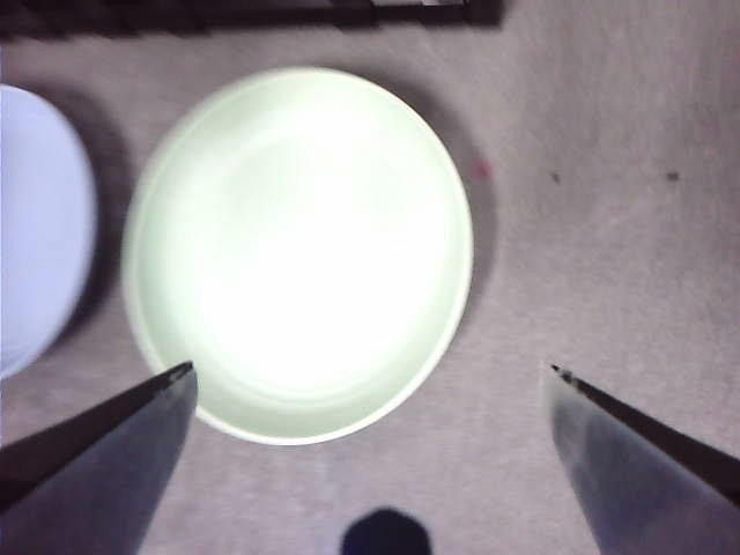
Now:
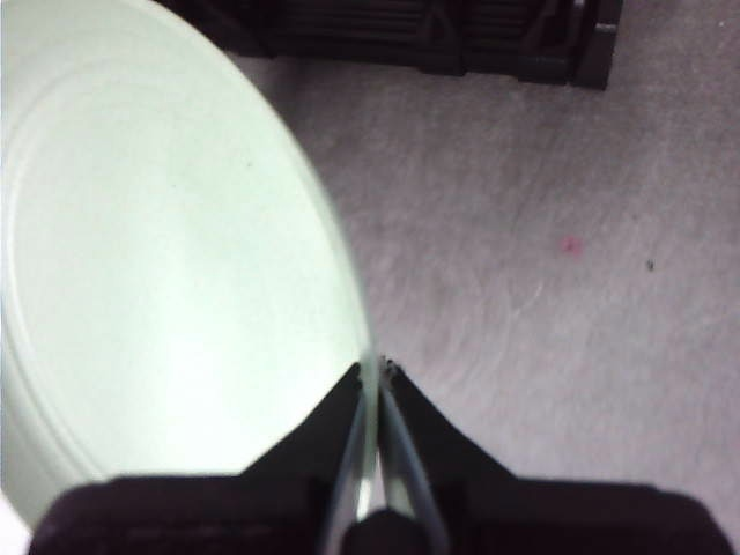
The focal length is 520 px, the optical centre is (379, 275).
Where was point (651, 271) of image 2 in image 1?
[557, 183]
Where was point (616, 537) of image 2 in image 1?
on the gripper
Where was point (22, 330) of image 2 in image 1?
out of view
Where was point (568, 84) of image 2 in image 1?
[466, 25]
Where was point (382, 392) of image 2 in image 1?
on the gripper
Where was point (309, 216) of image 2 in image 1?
moved
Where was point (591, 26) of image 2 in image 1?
out of view
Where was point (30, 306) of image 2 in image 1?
out of view
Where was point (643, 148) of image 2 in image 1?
[537, 73]
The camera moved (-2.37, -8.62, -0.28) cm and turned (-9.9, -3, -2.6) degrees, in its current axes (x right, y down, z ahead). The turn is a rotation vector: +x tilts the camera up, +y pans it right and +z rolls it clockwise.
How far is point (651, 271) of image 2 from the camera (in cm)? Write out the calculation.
Match in image 1: (557, 183)
Lens distortion: small
Corrected for the turn = (557, 183) rotated by (9.9, 3, 2.6) degrees = (604, 93)
Shift in y = 93 - 271 = -178 px
Pixels from centre = 93 - 275 = -182 px
Depth = (focal length · move down - pixels from centre · move ahead) / shift = (520 · (-8.62) - (-182) · (-0.28)) / (-178) = (-4482.4 - 50.96) / (-178) = -4533.36 / (-178) = 25.5 cm
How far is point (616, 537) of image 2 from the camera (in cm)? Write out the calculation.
Match in image 1: it moves with the camera, so can't triangulate
Depth by eye ≈ 5.4 cm
